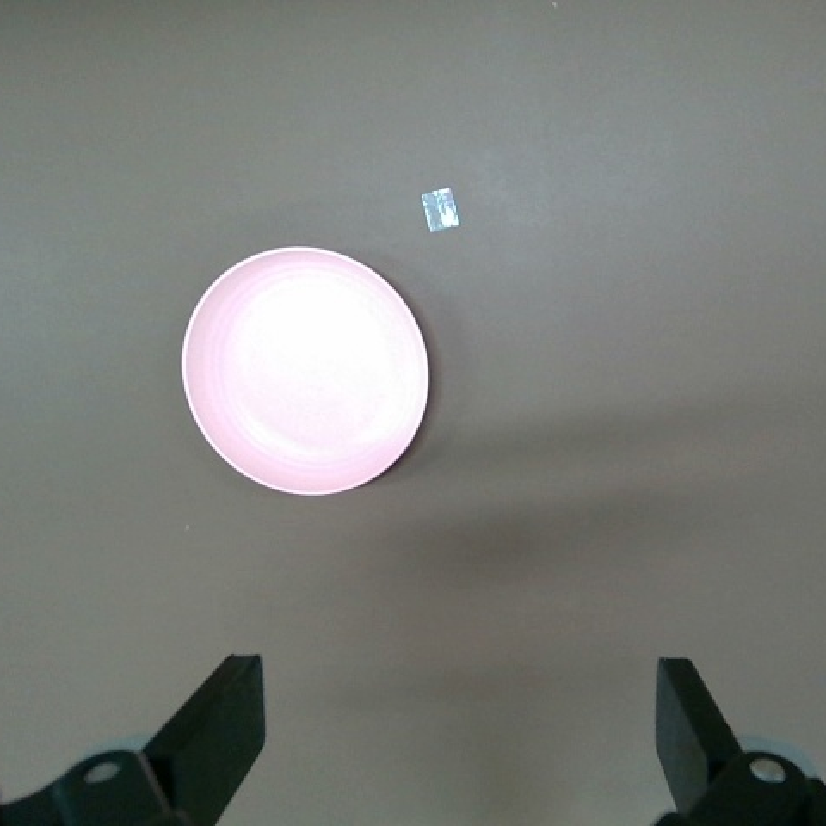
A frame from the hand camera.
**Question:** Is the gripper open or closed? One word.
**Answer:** Open

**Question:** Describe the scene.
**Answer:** A round, pale pink plate sits on a plain grey surface, with a small shiny, pale rectangular scrap above and to its right. Two dark gripper fingers reach in from the bottom corners, and soft shadows fall across the surface.

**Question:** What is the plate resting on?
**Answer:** The plate is resting on a plain grey surface.

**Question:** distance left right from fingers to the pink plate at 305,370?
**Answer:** left by 15.5 centimeters

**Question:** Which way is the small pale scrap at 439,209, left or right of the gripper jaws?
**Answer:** left

